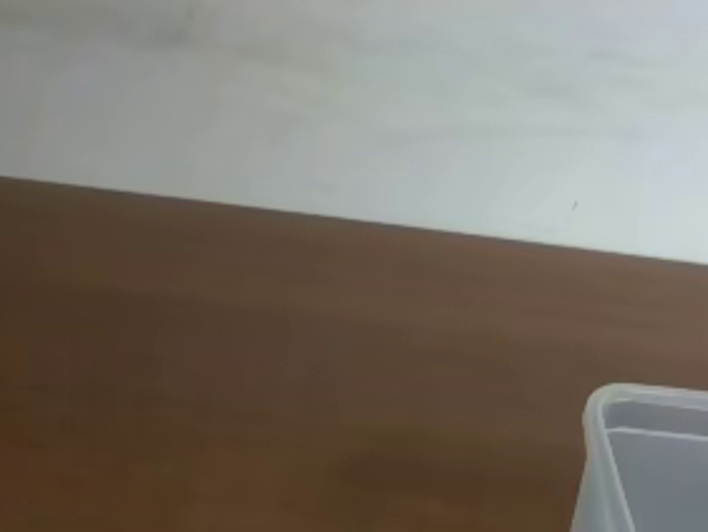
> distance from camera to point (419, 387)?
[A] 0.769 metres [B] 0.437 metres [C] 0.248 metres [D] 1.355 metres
B
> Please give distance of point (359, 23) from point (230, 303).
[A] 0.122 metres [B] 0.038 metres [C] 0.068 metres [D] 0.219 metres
D
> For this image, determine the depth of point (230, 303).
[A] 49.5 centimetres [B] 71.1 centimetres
A
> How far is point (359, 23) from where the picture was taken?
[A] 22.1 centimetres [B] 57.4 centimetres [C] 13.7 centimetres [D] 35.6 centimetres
B
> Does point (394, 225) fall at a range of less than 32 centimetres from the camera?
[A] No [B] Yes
A
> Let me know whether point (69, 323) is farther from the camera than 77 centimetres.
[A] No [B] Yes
A
